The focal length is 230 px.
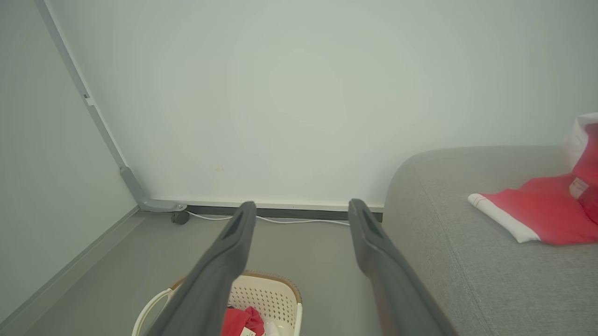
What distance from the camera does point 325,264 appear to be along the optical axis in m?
0.71

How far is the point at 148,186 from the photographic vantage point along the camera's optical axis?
3.169ft

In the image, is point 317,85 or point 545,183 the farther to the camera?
point 317,85

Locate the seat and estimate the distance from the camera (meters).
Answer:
(498,274), 0.239 meters

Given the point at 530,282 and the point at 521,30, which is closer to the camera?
the point at 530,282

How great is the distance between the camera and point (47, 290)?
64.6cm

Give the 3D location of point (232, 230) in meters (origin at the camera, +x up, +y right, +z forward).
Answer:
(-0.018, -0.026, 0.092)

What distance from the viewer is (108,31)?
2.095 ft

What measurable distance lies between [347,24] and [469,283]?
0.57 metres

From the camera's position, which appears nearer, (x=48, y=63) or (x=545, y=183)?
(x=545, y=183)

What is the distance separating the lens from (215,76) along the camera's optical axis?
0.66 meters

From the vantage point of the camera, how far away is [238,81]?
0.66m

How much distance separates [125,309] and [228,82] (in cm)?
71.2

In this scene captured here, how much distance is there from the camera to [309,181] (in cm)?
81.1

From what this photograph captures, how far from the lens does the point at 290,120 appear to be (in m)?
0.70

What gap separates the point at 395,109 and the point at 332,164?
0.24 m

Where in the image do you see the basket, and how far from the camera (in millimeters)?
(275, 289), 508 millimeters

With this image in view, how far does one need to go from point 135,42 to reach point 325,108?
57.8cm

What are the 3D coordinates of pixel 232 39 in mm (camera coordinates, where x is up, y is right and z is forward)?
(385, -171, 601)
